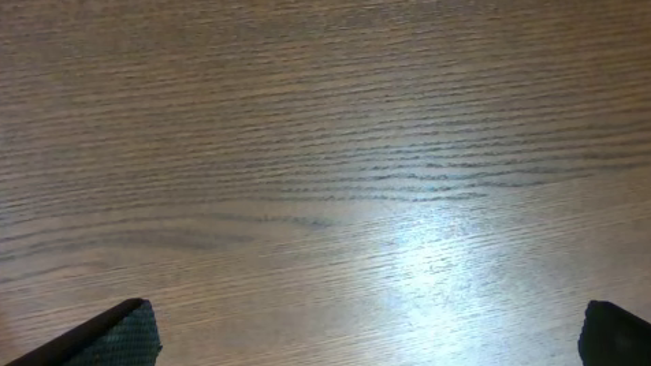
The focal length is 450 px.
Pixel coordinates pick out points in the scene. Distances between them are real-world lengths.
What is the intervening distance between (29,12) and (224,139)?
7.7 cm

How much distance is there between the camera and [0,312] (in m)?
0.205

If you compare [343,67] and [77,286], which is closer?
[343,67]

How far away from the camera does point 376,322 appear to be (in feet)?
0.774

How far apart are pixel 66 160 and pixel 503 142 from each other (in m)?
0.183

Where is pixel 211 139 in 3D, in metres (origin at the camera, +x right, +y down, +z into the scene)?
(-0.045, -0.018, 0.182)

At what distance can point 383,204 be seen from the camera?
0.205 metres

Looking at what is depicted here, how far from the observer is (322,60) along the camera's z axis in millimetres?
173

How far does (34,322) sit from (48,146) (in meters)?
0.086

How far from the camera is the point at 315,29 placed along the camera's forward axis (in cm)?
16.7

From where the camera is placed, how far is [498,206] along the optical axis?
21.3 cm

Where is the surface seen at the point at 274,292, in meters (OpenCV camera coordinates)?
(-0.024, 0.053, 0.219)

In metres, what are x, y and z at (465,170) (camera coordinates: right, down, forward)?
(0.066, -0.006, 0.202)

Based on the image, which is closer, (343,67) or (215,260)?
(343,67)

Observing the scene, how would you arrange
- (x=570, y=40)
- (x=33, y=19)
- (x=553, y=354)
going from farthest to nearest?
(x=553, y=354) → (x=570, y=40) → (x=33, y=19)

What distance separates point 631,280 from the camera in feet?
0.814

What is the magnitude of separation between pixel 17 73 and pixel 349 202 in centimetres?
13.4

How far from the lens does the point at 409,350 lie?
0.247 metres

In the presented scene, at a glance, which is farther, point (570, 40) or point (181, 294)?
point (181, 294)

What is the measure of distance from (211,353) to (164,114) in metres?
0.124

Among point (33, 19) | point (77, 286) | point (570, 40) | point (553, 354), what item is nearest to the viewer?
point (33, 19)

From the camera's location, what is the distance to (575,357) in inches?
10.64

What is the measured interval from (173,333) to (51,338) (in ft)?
0.169
